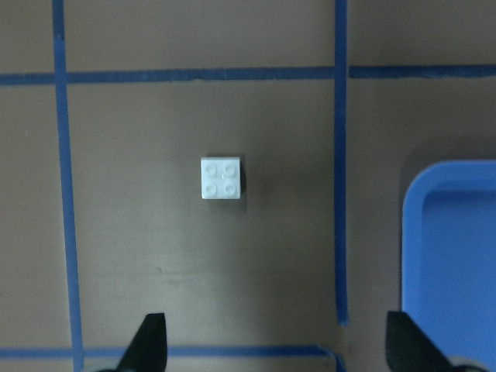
The blue tray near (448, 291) — left of the gripper or not?
[A] Yes [B] No
Answer:
B
How far does the hand have to reach forward to get level with the blue tray?
[A] 31.3 cm [B] 15.0 cm
Answer:
B
